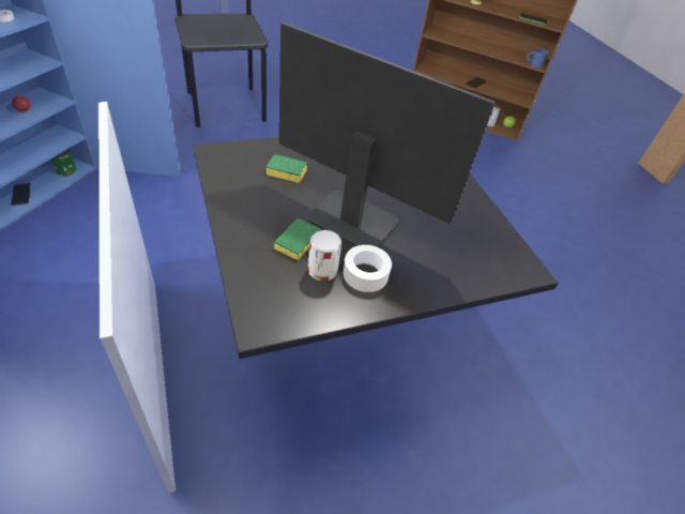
How far from the camera would you say the sponge at pixel column 286, row 168 is in inches? Roughly is fine. Digits only.
57
Looking at this photo, what's the depth of the monitor at pixel column 376, row 133 in inches? Roughly is fine. Digits only.
45
Q: distance between the sponge at pixel column 286, row 168 and the monitor at pixel column 376, row 133 in inches? Roughly is fine. Digits only.
15
